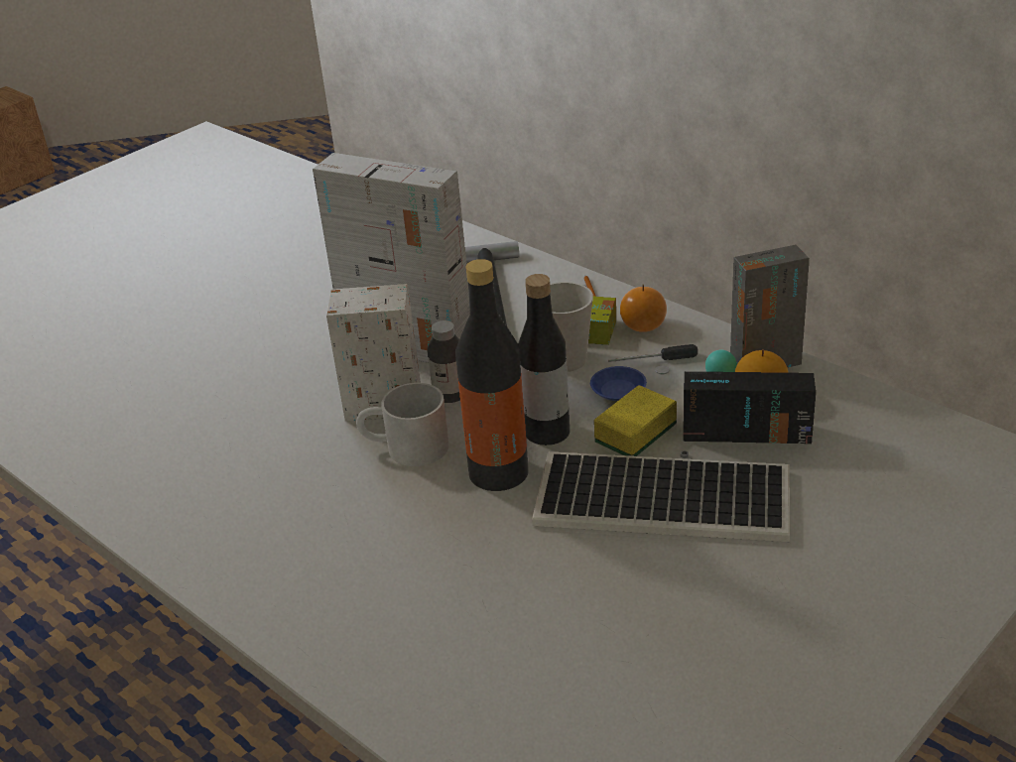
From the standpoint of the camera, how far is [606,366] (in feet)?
5.92

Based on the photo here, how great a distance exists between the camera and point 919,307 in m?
2.02

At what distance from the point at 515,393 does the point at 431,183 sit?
327 millimetres

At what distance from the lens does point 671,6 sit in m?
2.08

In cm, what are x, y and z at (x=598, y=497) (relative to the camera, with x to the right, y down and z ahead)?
(10.9, 14.1, 154.9)

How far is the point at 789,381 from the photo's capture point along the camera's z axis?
160.5 centimetres

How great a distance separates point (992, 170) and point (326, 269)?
1023 mm

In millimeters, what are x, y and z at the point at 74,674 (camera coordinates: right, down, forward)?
(-888, 601, 2633)

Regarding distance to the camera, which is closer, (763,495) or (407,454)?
(763,495)

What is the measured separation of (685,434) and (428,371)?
0.39 meters

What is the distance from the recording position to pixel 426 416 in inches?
63.38

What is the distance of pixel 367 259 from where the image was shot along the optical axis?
5.845 ft

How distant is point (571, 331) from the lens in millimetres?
1753

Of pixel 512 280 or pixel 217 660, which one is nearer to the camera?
pixel 512 280

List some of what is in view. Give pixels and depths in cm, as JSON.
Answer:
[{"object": "bottle", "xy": [444, 360], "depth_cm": 171.8}]

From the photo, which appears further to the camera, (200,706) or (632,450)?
(200,706)

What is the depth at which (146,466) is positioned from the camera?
168.9 cm

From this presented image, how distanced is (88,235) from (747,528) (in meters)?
1.33
